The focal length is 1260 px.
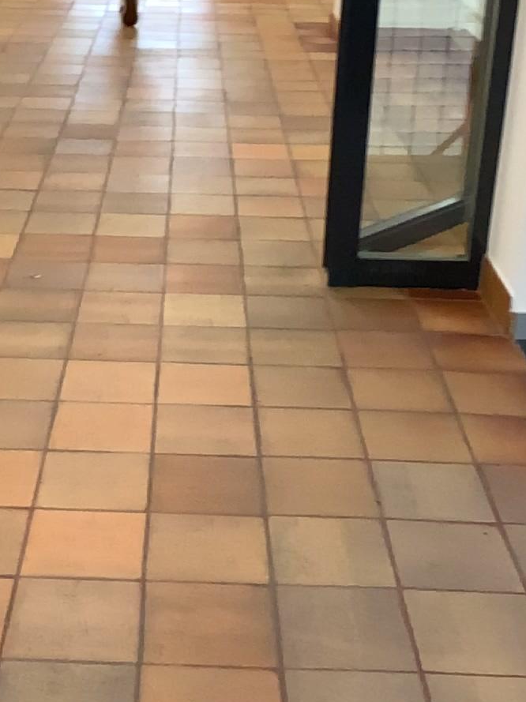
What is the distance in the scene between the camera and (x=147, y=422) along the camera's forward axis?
10.3 ft

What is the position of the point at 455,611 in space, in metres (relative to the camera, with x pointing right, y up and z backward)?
(0.36, -0.50, -2.53)

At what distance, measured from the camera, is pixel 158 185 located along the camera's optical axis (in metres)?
4.82

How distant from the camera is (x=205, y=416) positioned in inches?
125

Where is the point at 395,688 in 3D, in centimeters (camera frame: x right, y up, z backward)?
(23, -59, -231)

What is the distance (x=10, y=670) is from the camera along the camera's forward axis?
89.6 inches

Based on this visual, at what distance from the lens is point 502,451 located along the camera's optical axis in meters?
3.11

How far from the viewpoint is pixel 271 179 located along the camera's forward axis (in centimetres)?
495

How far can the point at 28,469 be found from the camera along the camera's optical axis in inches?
114

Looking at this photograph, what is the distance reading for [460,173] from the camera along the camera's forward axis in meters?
4.71

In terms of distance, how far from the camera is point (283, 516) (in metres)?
2.79
